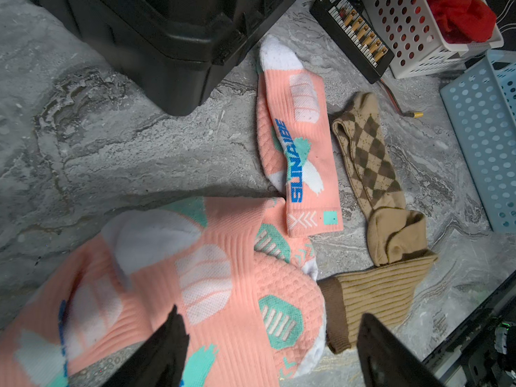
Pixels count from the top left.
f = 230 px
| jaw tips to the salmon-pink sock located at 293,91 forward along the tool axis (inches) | 9.2 |
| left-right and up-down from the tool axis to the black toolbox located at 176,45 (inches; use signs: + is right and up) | -2.2, 3.9 |
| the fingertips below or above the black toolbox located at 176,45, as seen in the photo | below |
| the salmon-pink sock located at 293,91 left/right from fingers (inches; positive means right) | 0.9 |
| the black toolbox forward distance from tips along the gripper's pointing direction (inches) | 3.7 |
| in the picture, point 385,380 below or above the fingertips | below |
